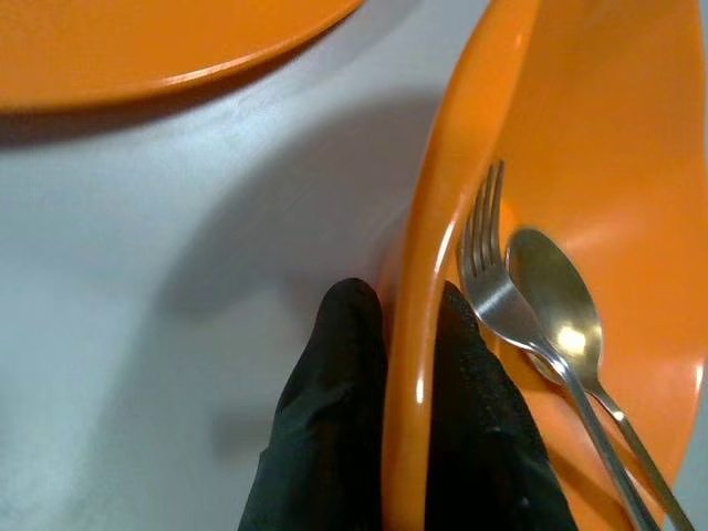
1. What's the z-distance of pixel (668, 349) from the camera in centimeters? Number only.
15.0
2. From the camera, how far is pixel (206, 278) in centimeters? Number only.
10.3
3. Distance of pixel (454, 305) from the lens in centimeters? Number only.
7.6
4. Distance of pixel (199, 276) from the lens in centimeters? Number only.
10.0
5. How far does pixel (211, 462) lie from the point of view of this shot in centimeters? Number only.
10.0
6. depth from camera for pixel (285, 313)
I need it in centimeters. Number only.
10.6
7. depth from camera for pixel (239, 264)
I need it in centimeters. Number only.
10.3
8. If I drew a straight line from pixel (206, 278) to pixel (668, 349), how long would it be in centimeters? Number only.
14.8
